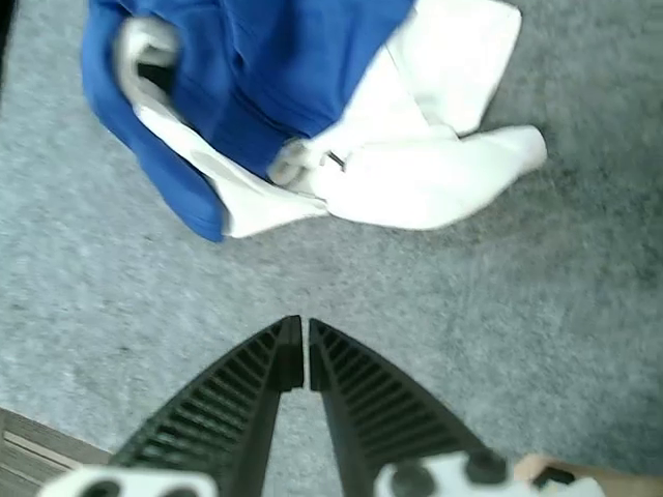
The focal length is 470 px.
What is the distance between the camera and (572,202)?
0.25 metres

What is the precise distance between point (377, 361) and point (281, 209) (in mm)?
181

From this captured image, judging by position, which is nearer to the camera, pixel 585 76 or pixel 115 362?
pixel 585 76

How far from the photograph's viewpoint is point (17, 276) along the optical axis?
14.47 inches

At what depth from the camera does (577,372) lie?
0.24 meters

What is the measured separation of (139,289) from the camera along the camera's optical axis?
331 mm

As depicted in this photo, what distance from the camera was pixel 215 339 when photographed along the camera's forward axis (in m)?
0.31

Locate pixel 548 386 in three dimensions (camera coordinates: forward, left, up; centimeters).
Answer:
(24.9, -11.6, -7.3)

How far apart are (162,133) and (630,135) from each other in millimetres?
229

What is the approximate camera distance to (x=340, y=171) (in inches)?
10.07

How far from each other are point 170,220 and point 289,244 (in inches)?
3.58

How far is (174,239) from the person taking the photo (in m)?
0.32

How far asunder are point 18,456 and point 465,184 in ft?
4.45

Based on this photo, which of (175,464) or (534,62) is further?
(534,62)

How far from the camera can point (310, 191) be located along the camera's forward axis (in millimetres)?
273

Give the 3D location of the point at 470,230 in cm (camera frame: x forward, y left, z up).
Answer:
(26.3, -7.9, 1.1)

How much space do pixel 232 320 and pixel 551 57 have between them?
24.3 cm

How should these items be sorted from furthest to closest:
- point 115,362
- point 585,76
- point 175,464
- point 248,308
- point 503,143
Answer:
1. point 115,362
2. point 248,308
3. point 585,76
4. point 503,143
5. point 175,464

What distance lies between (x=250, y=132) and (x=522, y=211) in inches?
6.21

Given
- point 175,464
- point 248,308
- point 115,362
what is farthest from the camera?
point 115,362

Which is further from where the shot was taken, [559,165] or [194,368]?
[194,368]

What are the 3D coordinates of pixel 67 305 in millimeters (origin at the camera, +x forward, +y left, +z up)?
(351, 196, -42)

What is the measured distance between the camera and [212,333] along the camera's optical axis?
313mm
